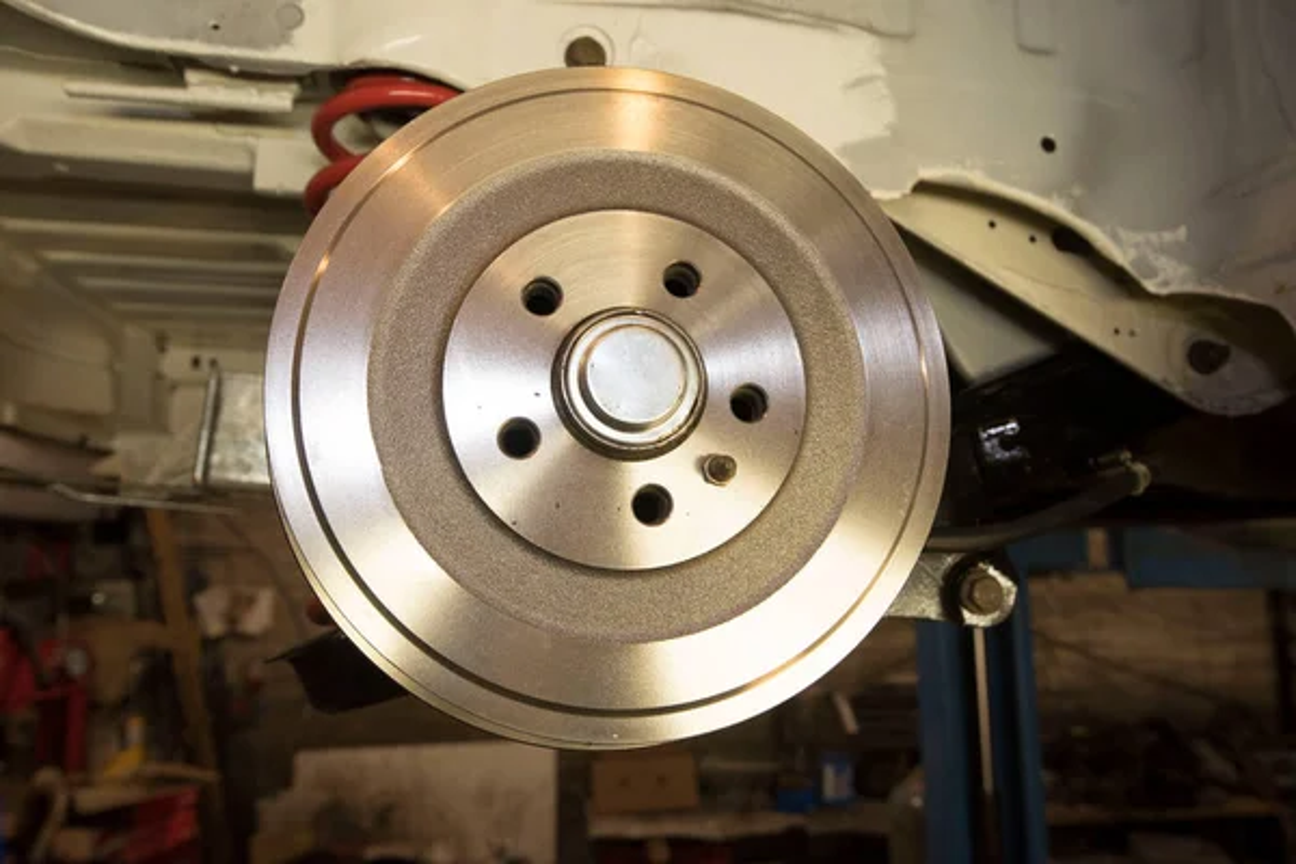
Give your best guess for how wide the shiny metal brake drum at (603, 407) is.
Roughly 0.312 metres
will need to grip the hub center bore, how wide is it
Roughly 0.065 metres
